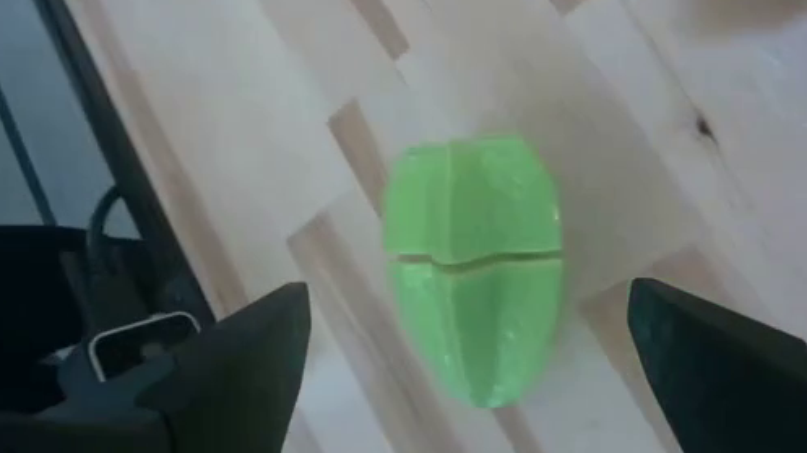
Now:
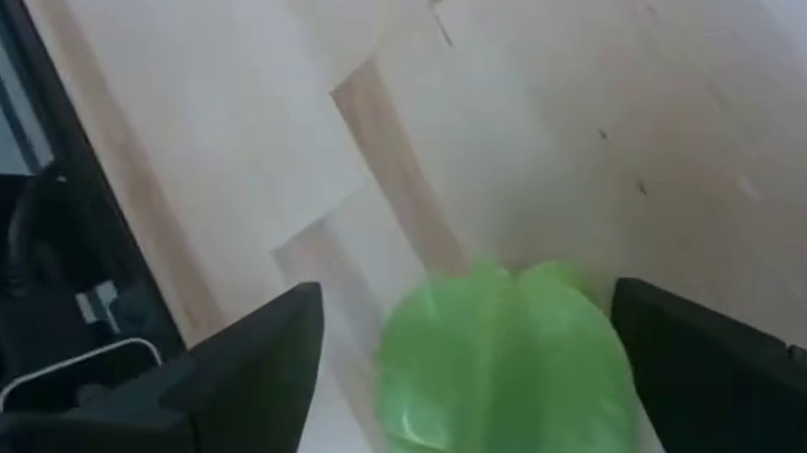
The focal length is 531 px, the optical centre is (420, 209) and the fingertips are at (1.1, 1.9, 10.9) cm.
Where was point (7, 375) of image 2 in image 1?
[89, 332]
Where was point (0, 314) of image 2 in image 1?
[84, 292]
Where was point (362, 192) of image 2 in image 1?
[350, 194]
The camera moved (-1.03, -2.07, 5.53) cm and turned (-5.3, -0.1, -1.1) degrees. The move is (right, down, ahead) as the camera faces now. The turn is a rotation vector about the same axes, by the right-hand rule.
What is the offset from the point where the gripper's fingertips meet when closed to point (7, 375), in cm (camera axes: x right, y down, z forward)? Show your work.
Match in image 1: (89, 332)
Lens distortion: small
Corrected for the turn = (89, 332) rotated by (5.3, 0.1, 1.1) degrees = (94, 275)
Parallax in y = 275 - 375 = -100 px
Pixels from centre = 275 - 209 = 66 px
Depth = (focal length * move down - pixels from centre * move ahead) / parallax = (531 * (-2.07) - 66 * 5.53) / (-100) = (-1099.17 - 364.98) / (-100) = -1464.15 / (-100) = 14.6 cm
Right of the camera = (x - centre x) * depth / focal length = (7 - 420) * 14.6 / 531 = -11.4 cm
Down from the camera = (y - centre y) * depth / focal length = (375 - 209) * 14.6 / 531 = 4.6 cm
From the fingertips = (right, down, depth) - fingertips = (-11.4, 4.6, 14.6) - (1.1, 1.9, 10.9) = (-12.5, 2.7, 3.7) cm
Would closing now pinch that exact spot? no
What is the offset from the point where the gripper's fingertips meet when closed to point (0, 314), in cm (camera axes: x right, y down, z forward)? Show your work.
Match in image 1: (84, 292)
Lens distortion: small
Corrected for the turn = (84, 292) rotated by (5.3, 0.1, 1.1) degrees = (87, 236)
Parallax in x = 87 - 0 = 87 px
Pixels from centre = 87 - 420 = -333 px
Depth = (focal length * move right - pixels from centre * move ahead) / parallax = (531 * (-1.03) - (-333) * 5.53) / 87 = (-546.93 - (-1841.49)) / 87 = 1294.56 / 87 = 14.9 cm
Right of the camera: about -12.0 cm
Down from the camera: about 2.9 cm
From the fingertips = (right, down, depth) - fingertips = (-12.0, 2.9, 14.9) - (1.1, 1.9, 10.9) = (-13.1, 1.0, 4.0) cm
Would closing now pinch that exact spot? no
